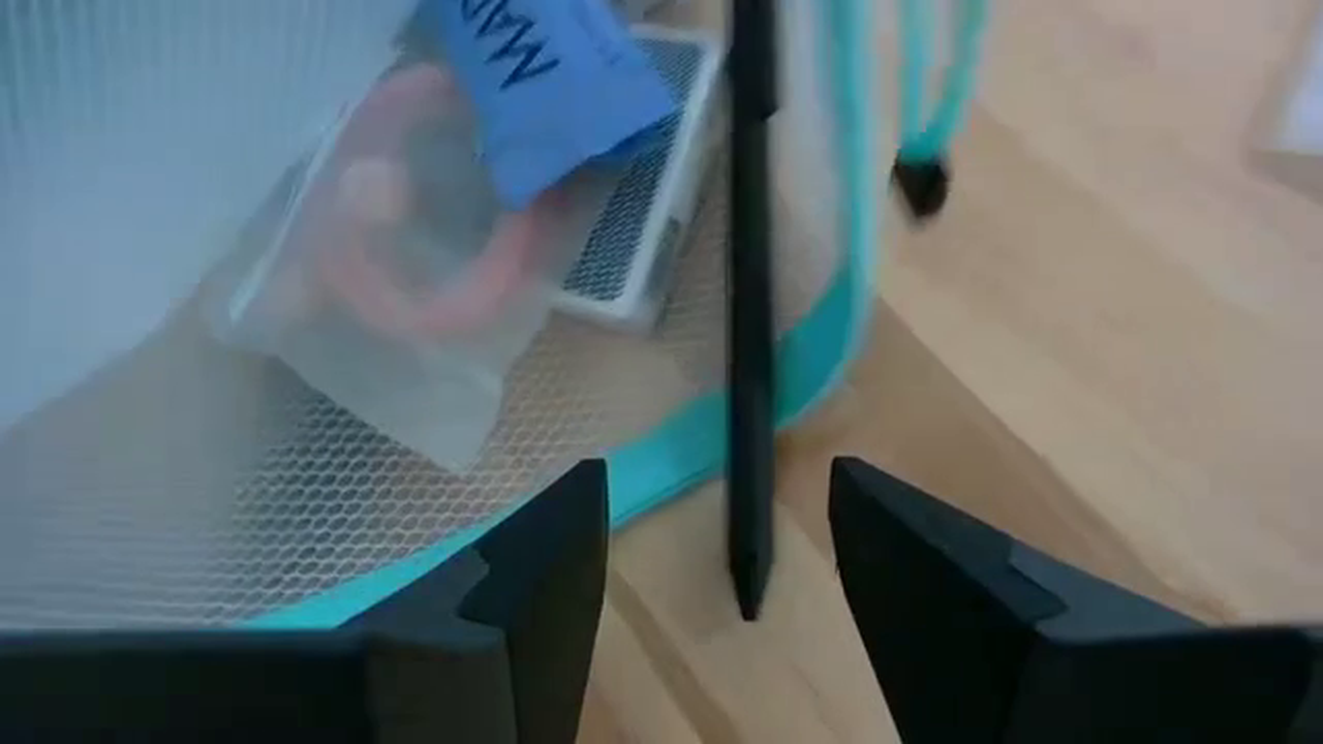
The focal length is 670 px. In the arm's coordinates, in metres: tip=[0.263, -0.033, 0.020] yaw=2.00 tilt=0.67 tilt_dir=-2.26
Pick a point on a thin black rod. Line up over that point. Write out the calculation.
Thin black rod: pixel (749, 311)
Going straight down, the gripper lands at: (757, 496)
Offset right in the picture ~ 0.000 m
Offset up in the picture ~ 0.038 m
Picture right, in the arm's axes = (cos(yaw), sin(yaw)) = (cos(2.00), sin(2.00)) = (-0.416, 0.909)
Picture up, in the arm's axes = (-sin(yaw), cos(yaw)) = (-0.909, -0.416)
Move = offset right * picture right + offset up * picture up = 0.000 * (-0.416, 0.909) + 0.038 * (-0.909, -0.416) = (-0.035, -0.016) m
New position = tip + move = (0.263, -0.033) + (-0.035, -0.016) = (0.228, -0.049) m
Length of the move = sqrt((-0.035)**2 + (-0.016)**2) = 0.038 m
Lined up before moving (within 0.02 m)? 0.038 >= 0.02, so no
